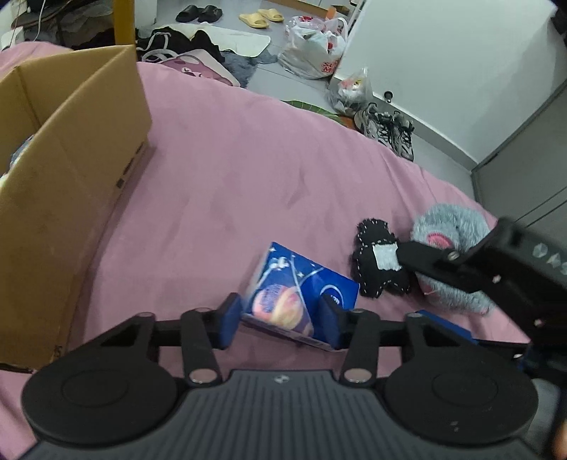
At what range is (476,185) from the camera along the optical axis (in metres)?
1.07

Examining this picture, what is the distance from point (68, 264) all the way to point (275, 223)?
0.468ft

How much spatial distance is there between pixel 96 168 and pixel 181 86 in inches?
6.25

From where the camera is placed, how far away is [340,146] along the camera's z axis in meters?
0.24

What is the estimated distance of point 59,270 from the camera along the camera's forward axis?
10.1cm

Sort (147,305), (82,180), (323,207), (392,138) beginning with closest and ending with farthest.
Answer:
(82,180) < (147,305) < (323,207) < (392,138)

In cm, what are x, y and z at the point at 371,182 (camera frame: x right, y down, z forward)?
(8.5, -5.1, 23.2)

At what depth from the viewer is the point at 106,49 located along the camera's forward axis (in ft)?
0.37

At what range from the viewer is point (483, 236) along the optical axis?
6.19 inches

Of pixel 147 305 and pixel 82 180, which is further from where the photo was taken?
pixel 147 305

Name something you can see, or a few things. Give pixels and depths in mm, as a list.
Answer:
- pink bed [248,159]: 211 mm
- cardboard box [71,177]: 100 mm
- blue tissue pack [301,297]: 155 mm

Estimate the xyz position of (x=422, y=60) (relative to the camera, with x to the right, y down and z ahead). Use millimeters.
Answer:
(592, -738, 795)

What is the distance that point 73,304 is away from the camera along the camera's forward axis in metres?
0.12

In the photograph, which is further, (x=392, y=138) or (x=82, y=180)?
(x=392, y=138)

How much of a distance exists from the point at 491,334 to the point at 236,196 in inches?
11.02

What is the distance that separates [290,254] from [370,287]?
6.9 centimetres

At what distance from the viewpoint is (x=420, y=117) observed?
1.03 m

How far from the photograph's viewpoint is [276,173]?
21.2 centimetres
